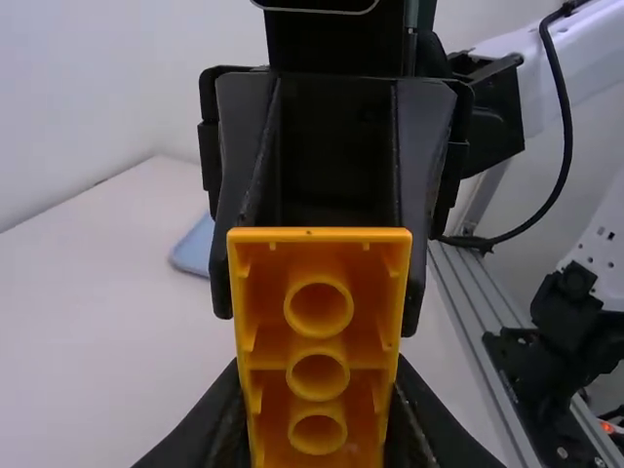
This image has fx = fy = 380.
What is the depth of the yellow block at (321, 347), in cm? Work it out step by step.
Real size: about 3.1 cm
Endpoints: (237, 347), (398, 347)
Apparent size = 398 - 237 = 161 px
Distance = focal length * real size / apparent size = 380 * 3.1 / 161 = 7.3 cm
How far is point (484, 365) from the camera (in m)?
0.523
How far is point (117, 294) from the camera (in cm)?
46.5
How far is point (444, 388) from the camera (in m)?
0.489
